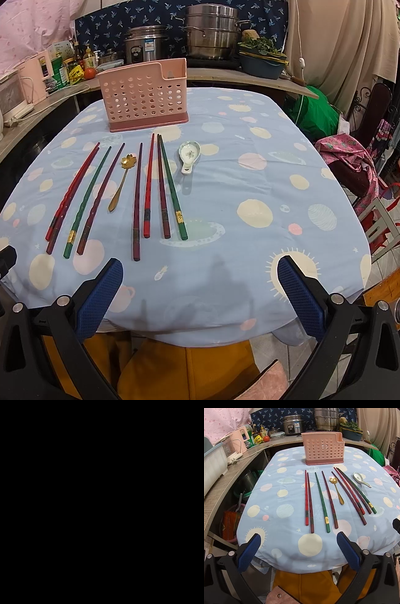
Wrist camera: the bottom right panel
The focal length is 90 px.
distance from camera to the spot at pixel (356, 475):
31 centimetres
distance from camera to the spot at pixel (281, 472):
38 centimetres
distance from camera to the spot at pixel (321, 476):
32 centimetres
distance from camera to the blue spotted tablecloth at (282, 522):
23 centimetres
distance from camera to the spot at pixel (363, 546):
16 centimetres
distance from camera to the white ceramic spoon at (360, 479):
29 centimetres
